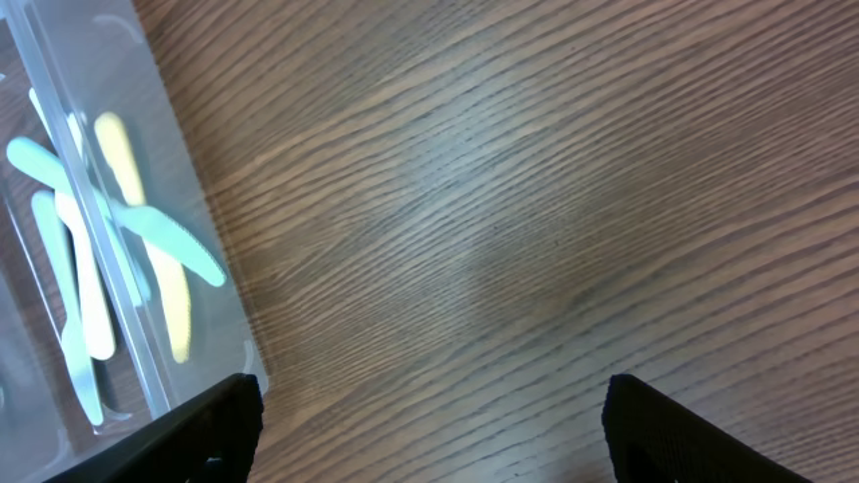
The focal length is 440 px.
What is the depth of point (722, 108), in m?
0.226
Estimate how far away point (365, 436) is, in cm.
28.6
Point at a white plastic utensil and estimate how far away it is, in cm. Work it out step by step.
Position in the image: (99, 340)
Edges: (68, 196), (104, 358)
Apparent size = √((104 - 68)² + (358 - 196)²) = 166 px
Real size ≈ 11.8 cm
Distance = focal length × real size / apparent size = 440 × 11.8 / 166 = 31.3 cm
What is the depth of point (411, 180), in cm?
26.5
